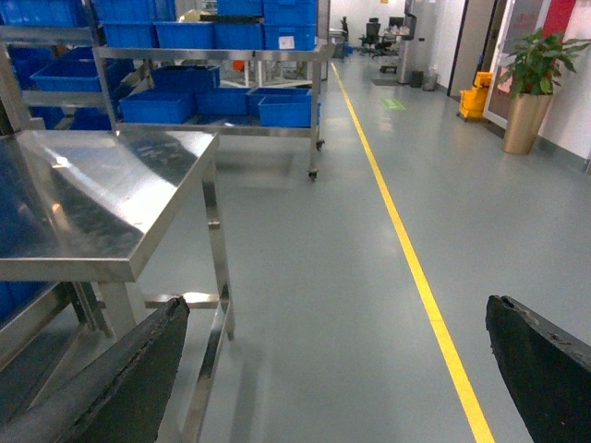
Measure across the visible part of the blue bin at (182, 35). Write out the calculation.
Real span ≈ 34.9 cm
Opposite edges: (158, 35), (212, 35)
Span in pixels = 212 - 158 = 54 px
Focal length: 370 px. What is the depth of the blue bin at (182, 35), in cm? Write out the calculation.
Depth = focal length · real span / span in pixels = 370 · 34.9 / 54 = 239.1 cm
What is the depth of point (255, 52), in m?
2.42
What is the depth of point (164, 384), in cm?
8.7
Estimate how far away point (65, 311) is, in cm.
151.8
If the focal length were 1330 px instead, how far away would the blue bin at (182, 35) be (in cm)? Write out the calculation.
Depth = focal length · real span / span in pixels = 1330 · 34.9 / 54 = 859.6 cm
